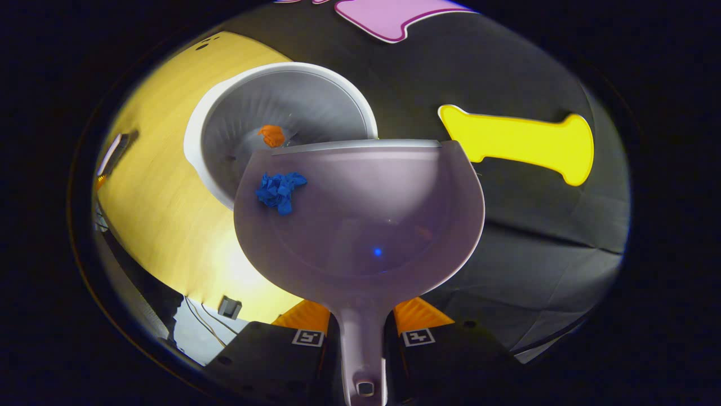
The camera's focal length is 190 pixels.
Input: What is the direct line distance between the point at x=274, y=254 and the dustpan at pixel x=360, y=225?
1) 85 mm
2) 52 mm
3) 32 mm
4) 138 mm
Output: 1) 85 mm
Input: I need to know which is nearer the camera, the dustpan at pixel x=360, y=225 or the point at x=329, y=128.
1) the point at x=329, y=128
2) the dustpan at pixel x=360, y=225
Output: 2) the dustpan at pixel x=360, y=225
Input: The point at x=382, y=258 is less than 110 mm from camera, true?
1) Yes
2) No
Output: 2) No
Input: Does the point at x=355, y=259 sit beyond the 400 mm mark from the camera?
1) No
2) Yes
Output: 1) No
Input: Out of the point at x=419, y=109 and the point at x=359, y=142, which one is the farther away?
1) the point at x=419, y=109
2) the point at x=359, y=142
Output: 1) the point at x=419, y=109
